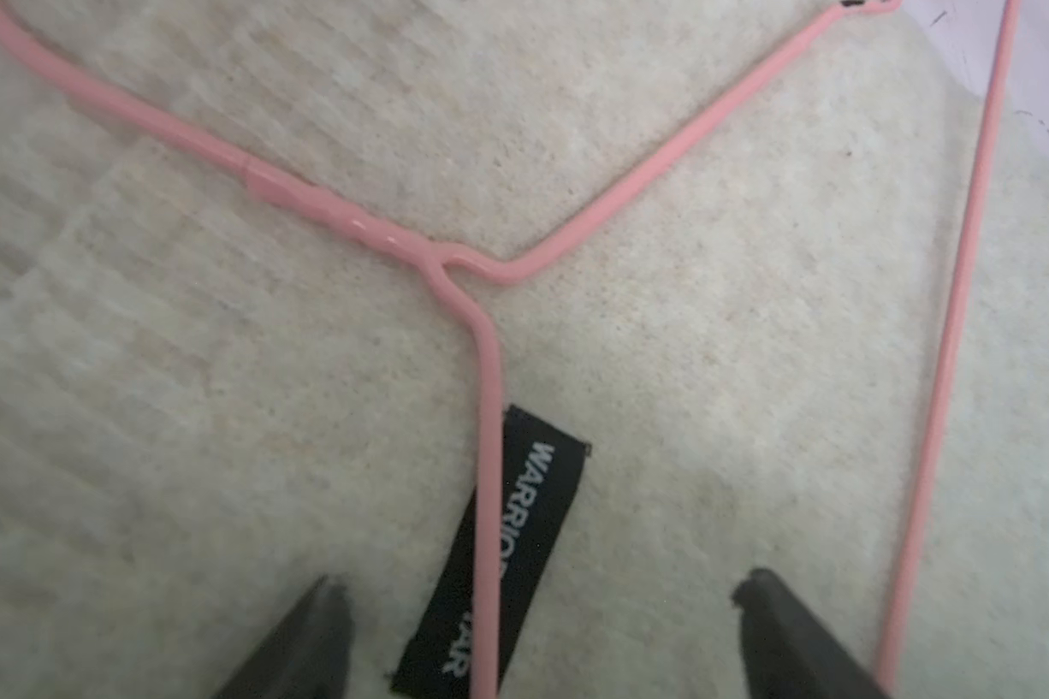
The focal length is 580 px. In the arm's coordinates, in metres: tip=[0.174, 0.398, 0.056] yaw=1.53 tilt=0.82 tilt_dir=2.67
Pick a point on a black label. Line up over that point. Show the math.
Black label: at (535, 489)
Going straight down, the gripper lands at: (523, 596)
Offset right in the image ≈ 0.001 m
Offset up in the image ≈ 0.017 m
Image right, in the arm's axes = (cos(yaw), sin(yaw)) = (cos(1.53), sin(1.53)) = (0.041, 0.999)
Image up, in the arm's axes = (-sin(yaw), cos(yaw)) = (-0.999, 0.041)
Move = offset right · image right + offset up · image up = 0.001 · (0.041, 0.999) + 0.017 · (-0.999, 0.041) = (-0.017, 0.002) m
New position = tip + move = (0.174, 0.398) + (-0.017, 0.002) = (0.157, 0.400) m
Length of the move = √((-0.017)² + 0.002²) = 0.017 m
Already lined up (within 0.02 m)? 0.017 < 0.02, so yes
